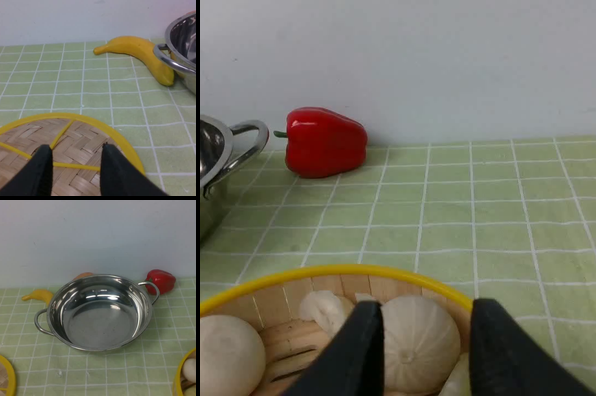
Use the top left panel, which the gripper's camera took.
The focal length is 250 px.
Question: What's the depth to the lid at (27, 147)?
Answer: About 11.2 inches

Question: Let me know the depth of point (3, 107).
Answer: About 13.7 inches

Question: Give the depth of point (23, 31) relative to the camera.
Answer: About 19.4 inches

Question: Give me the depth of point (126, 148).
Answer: About 11.0 inches

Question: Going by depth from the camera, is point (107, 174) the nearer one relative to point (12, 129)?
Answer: Yes

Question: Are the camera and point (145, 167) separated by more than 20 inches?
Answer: No

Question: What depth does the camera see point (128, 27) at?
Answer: About 20.5 inches

